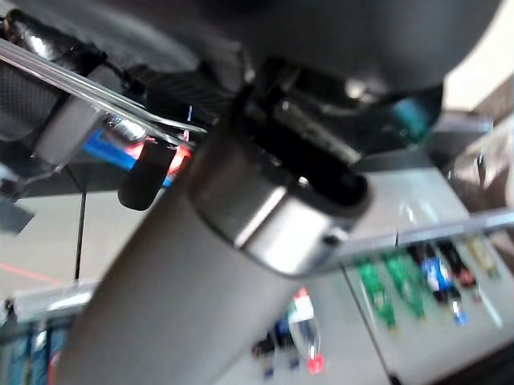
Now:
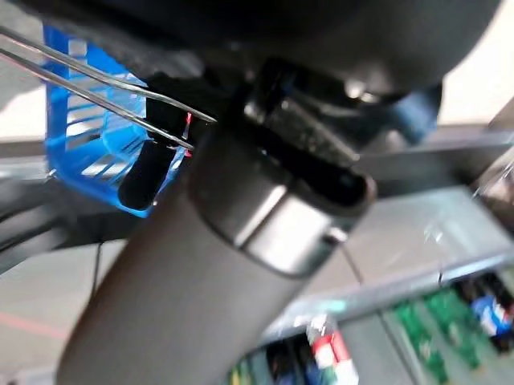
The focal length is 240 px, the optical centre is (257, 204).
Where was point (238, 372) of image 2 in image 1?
hidden
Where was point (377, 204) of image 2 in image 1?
hidden
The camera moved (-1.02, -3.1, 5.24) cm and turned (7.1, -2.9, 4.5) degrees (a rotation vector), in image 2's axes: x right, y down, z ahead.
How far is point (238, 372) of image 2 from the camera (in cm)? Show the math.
Same point in image 1: hidden, so can't triangulate
Estimated depth ≈ 59.7 cm
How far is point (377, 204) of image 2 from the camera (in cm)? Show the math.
Same point in image 1: hidden, so can't triangulate
Estimated depth ≈ 94.5 cm
